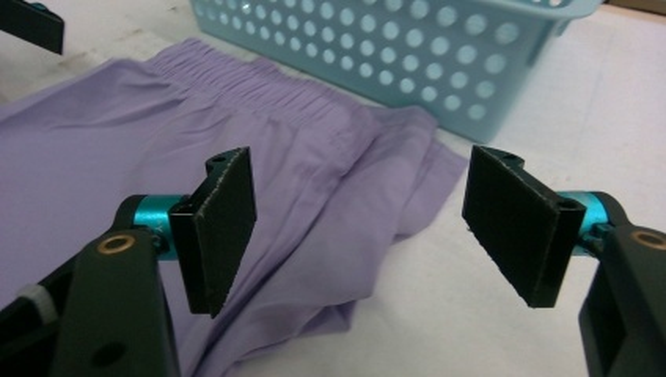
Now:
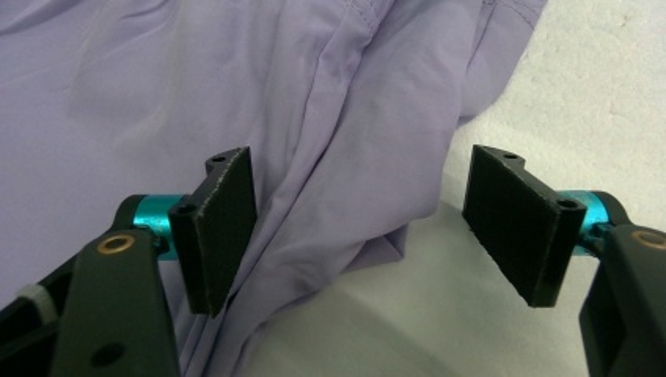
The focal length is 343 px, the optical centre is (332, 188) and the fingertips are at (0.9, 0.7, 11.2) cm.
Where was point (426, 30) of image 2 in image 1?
[382, 173]
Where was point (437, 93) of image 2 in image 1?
[382, 216]
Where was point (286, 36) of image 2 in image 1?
[289, 161]
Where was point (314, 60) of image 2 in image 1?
[305, 179]
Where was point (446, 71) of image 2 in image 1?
[391, 203]
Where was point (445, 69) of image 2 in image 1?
[390, 202]
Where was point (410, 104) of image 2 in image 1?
[364, 221]
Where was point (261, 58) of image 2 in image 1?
[270, 173]
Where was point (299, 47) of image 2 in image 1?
[296, 169]
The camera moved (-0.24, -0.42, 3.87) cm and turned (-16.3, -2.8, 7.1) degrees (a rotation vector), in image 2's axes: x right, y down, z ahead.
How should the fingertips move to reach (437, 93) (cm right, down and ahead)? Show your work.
In image 1: (382, 216)
Lens distortion: small
With the camera's turn undone = (382, 216) rotated by (16.3, 2.8, -7.1) degrees = (398, 110)
Parallax in x = 398 - 437 = -39 px
Pixels from centre = 398 - 332 = 66 px
Depth = (focal length · move right - pixels from centre · move ahead) / parallax = (343 · (-0.24) - 66 · 3.87) / (-39) = (-82.32 - 255.42) / (-39) = -337.74 / (-39) = 8.7 cm
Right of the camera = (x - centre x) · depth / focal length = (437 - 332) · 8.7 / 343 = 2.7 cm
Down from the camera = (y - centre y) · depth / focal length = (93 - 188) · 8.7 / 343 = -2.4 cm
Offset = (right, down, depth) - fingertips = (2.7, -2.4, 8.7) - (0.9, 0.7, 11.2) = (1.8, -3.1, -2.5) cm
Would the fingertips close on that exact spot? no
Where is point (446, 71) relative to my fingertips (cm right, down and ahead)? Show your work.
In image 1: (391, 203)
Lens distortion: small
With the camera's turn undone = (391, 203) rotated by (16.3, 2.8, -7.1) degrees = (406, 95)
Parallax in x = 406 - 446 = -40 px
Pixels from centre = 406 - 332 = 74 px
Depth = (focal length · move right - pixels from centre · move ahead) / parallax = (343 · (-0.24) - 74 · 3.87) / (-40) = (-82.32 - 286.38) / (-40) = -368.7 / (-40) = 9.2 cm
Right of the camera = (x - centre x) · depth / focal length = (446 - 332) · 9.2 / 343 = 3.1 cm
Down from the camera = (y - centre y) · depth / focal length = (71 - 188) · 9.2 / 343 = -3.1 cm
Offset = (right, down, depth) - fingertips = (3.1, -3.1, 9.2) - (0.9, 0.7, 11.2) = (2.2, -3.8, -2.0) cm
Would the fingertips close on that exact spot? no
